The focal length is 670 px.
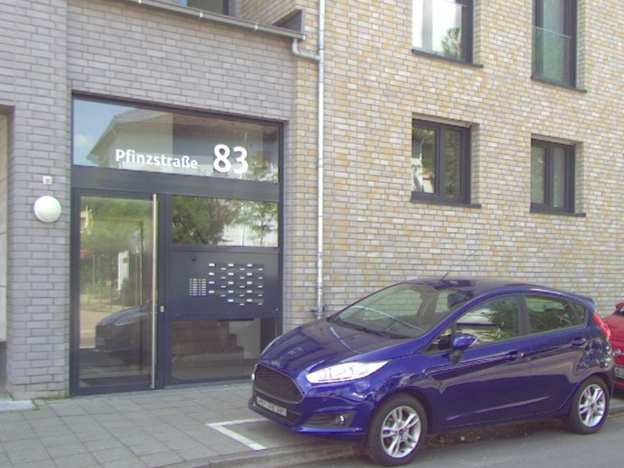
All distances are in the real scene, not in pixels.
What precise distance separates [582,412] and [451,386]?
6.07ft

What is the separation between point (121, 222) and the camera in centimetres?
969

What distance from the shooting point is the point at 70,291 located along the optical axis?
7.41 meters

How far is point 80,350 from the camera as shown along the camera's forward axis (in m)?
9.21

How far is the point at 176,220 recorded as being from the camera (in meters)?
12.8

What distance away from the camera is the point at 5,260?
723 cm

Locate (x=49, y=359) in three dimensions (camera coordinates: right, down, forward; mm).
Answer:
(-2836, 1305, 7068)

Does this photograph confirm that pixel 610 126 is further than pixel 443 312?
Yes

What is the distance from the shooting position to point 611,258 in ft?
41.5

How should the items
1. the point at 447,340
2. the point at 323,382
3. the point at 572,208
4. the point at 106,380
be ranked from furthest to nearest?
1. the point at 572,208
2. the point at 106,380
3. the point at 447,340
4. the point at 323,382

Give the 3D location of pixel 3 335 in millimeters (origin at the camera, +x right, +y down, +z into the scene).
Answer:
(-3467, 1092, 7320)

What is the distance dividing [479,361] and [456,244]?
4.75 metres

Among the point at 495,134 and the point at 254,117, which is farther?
the point at 495,134

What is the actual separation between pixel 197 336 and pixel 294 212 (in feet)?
9.82

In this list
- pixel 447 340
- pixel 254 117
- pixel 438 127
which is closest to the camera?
pixel 447 340

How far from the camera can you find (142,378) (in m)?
7.87

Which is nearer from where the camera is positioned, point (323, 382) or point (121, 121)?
point (323, 382)

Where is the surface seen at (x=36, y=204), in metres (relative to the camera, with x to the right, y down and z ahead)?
(-2.94, -0.30, 7.04)

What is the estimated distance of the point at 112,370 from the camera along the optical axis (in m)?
9.45

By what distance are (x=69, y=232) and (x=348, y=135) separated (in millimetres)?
4006

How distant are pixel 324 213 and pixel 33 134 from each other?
3796 mm

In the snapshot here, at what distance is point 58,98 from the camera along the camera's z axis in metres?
7.22

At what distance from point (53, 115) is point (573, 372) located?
5993 millimetres
